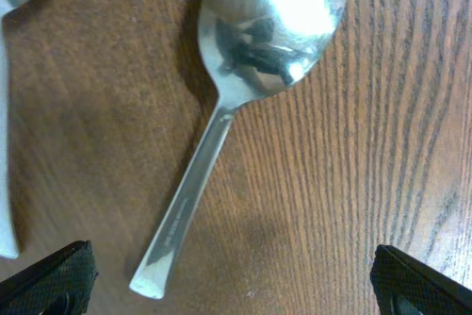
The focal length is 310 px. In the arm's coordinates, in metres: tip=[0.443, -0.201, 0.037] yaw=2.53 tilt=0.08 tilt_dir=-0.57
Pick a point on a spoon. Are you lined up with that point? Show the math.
Spoon: at (214, 157)
Spot straight below the gripper: (239, 185)
Gap right in the picture: about -0.011 m
Gap up in the picture: about 0.013 m
Picture right, in the arm's axes = (cos(yaw), sin(yaw)) = (cos(2.53), sin(2.53)) = (-0.819, 0.574)
Picture up, in the arm's axes = (-sin(yaw), cos(yaw)) = (-0.574, -0.819)
Move = gap right * picture right + gap up * picture up = -0.011 * (-0.819, 0.574) + 0.013 * (-0.574, -0.819) = (0.002, -0.017) m
New position = tip + move = (0.443, -0.201) + (0.002, -0.017) = (0.445, -0.218) m
Distance to move = sqrt(0.002^2 + (-0.017)^2) = 0.017 m
Lined up (within 0.02 m)? 0.017 < 0.02, so yes
